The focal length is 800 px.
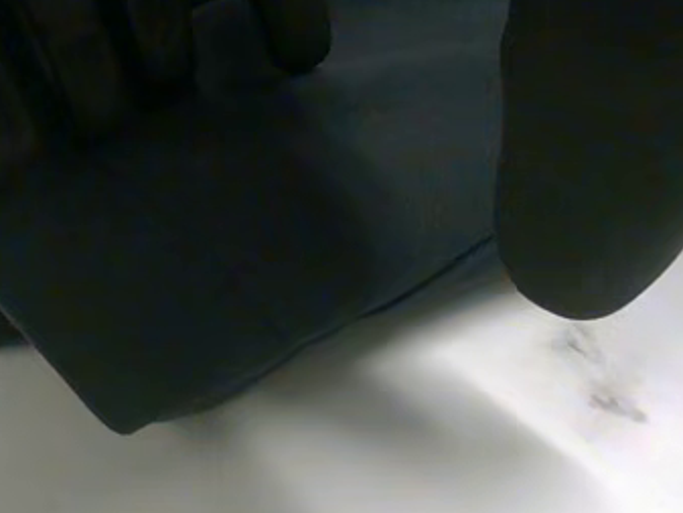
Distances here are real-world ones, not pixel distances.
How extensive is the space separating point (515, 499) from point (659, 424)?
5.7cm

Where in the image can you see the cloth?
(219, 252)

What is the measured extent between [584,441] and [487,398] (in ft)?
0.112

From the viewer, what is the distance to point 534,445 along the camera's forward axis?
10.85 inches

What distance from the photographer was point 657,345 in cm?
29.9

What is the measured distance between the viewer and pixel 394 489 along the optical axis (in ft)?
0.874

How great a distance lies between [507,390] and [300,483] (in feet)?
0.263

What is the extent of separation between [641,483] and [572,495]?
0.023m

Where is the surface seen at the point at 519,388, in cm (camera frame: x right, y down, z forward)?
(6.2, 4.6, 28.9)

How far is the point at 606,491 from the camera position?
26.5 centimetres

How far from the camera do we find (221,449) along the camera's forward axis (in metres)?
0.276

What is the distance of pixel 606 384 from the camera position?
290mm

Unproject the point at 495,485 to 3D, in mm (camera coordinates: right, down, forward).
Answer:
(49, 74, 266)

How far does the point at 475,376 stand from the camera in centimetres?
29.3

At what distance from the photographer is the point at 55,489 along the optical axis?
26.5cm
